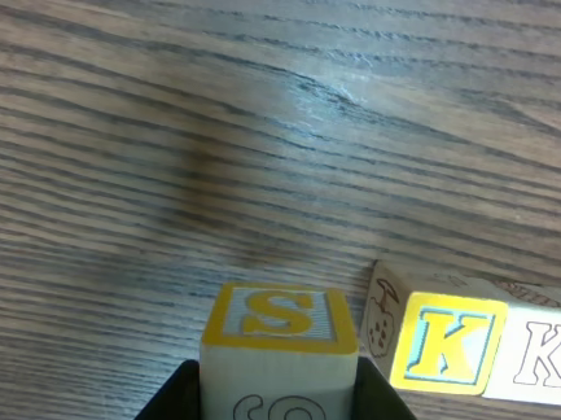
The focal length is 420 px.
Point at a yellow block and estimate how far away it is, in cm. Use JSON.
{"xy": [271, 316], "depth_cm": 9.1}
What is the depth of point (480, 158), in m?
0.139
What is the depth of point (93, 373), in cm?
14.4
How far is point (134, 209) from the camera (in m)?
0.134
